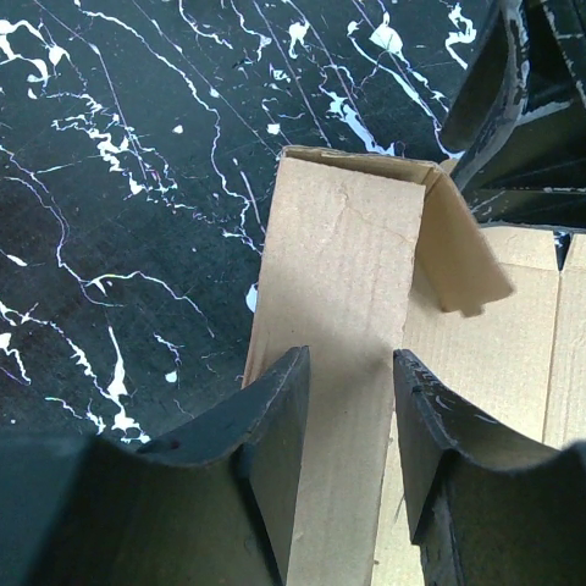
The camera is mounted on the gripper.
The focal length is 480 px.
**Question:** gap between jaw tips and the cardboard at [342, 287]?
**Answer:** About 0.023 m from the cardboard at [342, 287].

